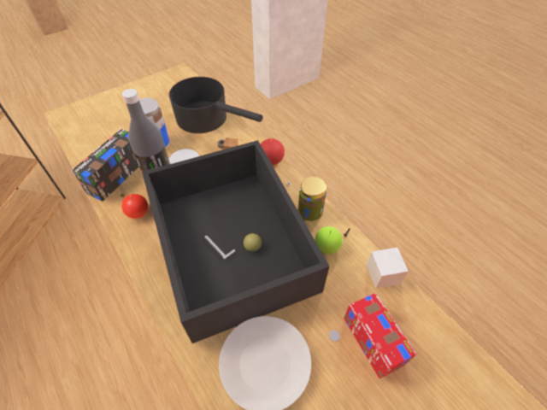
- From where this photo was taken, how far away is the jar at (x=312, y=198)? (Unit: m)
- 0.873 m
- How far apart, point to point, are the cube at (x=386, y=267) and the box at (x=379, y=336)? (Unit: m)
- 0.158 m
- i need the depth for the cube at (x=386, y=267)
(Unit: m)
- 0.796 m
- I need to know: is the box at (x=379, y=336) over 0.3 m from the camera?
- Yes
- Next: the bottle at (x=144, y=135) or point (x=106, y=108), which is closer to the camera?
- The bottle at (x=144, y=135)
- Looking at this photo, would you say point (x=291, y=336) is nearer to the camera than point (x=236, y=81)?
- Yes
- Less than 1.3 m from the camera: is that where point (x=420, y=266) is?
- No
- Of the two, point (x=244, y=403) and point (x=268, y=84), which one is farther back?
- Point (x=268, y=84)
